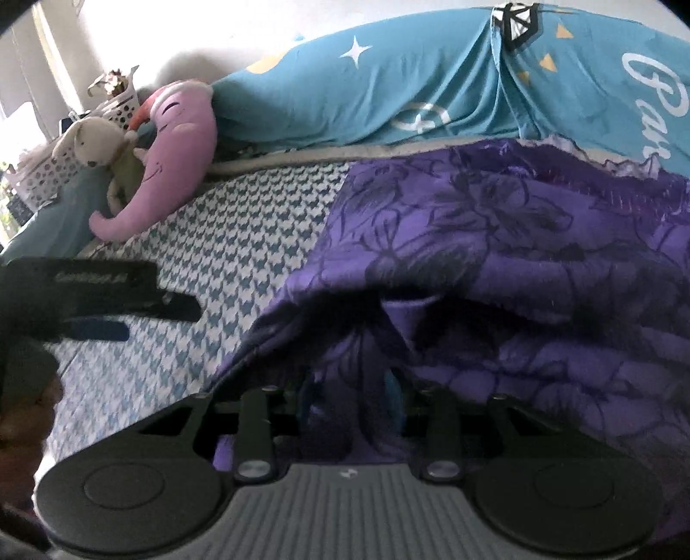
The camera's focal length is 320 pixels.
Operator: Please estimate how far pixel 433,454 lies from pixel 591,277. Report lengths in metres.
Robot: Roughly 0.115 metres.
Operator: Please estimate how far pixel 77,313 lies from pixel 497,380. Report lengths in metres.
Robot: Roughly 0.195 metres.
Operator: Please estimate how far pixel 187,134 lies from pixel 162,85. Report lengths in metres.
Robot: Roughly 0.470 metres.
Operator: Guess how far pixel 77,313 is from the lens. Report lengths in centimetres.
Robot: Roughly 10.0 centimetres.
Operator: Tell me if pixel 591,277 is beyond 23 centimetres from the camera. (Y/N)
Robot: N.
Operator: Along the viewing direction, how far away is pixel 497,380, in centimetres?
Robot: Roughly 14.3 centimetres.
